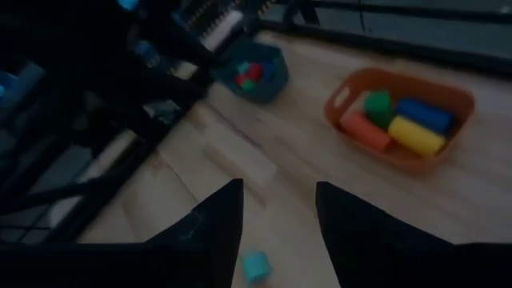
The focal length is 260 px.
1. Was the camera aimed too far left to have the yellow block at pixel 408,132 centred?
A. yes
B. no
A. yes
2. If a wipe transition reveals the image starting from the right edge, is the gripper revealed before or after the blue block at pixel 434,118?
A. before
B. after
B. after
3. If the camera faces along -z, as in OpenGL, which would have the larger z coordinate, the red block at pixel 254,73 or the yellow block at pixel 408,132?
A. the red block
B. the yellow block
B. the yellow block
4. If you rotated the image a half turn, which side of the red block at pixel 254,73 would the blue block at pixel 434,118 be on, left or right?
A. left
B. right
A. left
